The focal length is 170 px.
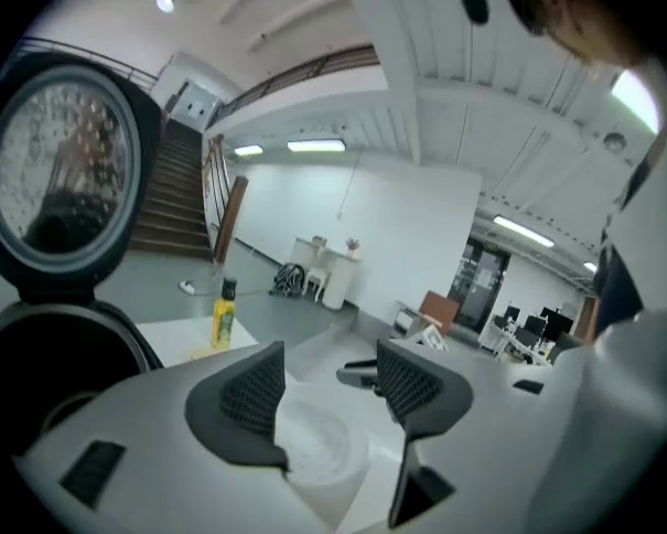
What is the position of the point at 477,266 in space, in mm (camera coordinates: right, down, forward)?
(3428, 14, 3236)

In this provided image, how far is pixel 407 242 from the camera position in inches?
85.39

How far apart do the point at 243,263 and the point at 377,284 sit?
220.0cm

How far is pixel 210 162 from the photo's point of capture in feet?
8.931

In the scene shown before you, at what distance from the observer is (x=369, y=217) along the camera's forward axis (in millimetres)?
2413

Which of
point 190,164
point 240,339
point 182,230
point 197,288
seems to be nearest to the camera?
point 240,339

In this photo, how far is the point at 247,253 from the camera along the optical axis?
323.8 centimetres

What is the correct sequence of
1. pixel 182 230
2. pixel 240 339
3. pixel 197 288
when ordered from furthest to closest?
pixel 182 230 > pixel 197 288 > pixel 240 339

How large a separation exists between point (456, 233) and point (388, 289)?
120.6 cm

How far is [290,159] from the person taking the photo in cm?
321.8

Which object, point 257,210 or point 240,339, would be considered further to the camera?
point 257,210

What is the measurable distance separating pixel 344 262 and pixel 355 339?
1.069 m

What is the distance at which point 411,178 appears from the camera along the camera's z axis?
2.136m

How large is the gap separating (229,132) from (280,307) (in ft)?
12.388

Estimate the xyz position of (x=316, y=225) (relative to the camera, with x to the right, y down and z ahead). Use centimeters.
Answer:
(-29.0, -72.5, 285.0)

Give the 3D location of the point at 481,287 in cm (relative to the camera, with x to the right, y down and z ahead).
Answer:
(349.0, 51.2, 317.9)

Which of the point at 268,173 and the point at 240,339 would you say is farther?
the point at 268,173

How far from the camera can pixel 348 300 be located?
99.89 inches

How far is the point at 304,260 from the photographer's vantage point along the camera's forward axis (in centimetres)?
236.6

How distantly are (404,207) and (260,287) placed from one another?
2248 mm

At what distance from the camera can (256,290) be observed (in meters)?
1.926

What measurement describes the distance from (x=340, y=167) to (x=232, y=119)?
258.0 centimetres

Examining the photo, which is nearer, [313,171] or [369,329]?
[369,329]
